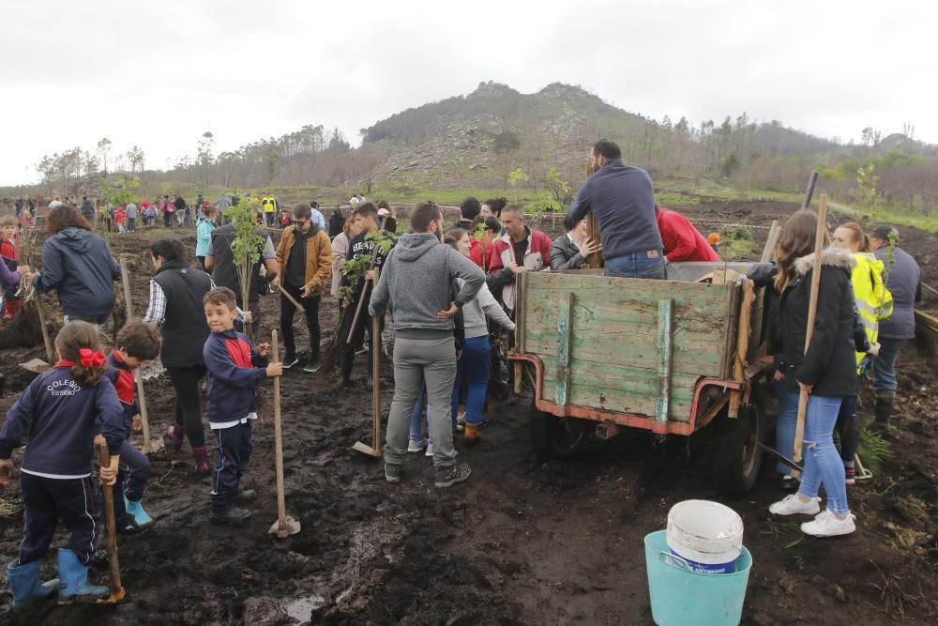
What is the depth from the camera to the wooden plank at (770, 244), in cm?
534.4
